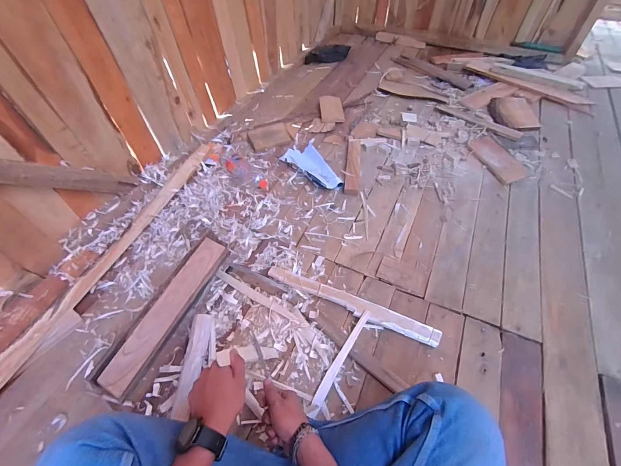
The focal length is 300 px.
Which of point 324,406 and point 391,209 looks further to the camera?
point 391,209

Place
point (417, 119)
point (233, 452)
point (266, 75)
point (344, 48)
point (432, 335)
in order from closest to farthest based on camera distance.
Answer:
1. point (233, 452)
2. point (432, 335)
3. point (417, 119)
4. point (266, 75)
5. point (344, 48)

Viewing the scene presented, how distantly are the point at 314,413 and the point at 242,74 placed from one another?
1317 mm

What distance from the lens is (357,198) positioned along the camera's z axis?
39.85 inches

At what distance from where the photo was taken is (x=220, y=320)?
2.426 feet

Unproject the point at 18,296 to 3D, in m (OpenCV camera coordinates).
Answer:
(-0.696, 0.151, 0.726)

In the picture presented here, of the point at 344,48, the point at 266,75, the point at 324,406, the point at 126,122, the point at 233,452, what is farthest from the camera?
the point at 344,48

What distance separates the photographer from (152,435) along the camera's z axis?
0.436m

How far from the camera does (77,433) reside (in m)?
0.391

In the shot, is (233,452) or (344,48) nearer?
(233,452)

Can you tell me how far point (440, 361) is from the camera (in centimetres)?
69.0

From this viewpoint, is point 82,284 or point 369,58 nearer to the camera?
point 82,284

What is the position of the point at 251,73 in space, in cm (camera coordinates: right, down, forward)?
(-26.6, -72.4, 138.8)

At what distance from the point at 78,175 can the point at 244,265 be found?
495 mm

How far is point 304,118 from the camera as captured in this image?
1.288 meters

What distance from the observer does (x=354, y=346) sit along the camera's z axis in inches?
27.18

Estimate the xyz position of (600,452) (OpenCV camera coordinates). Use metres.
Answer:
(0.554, 0.419, 0.583)

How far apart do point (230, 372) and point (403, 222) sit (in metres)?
0.686

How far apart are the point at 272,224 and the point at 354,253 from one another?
10.38 inches

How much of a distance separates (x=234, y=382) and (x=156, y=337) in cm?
29.7

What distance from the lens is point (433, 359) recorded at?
0.694 m

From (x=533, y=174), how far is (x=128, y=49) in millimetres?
1356

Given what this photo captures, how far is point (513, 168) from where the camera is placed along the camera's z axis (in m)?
1.085
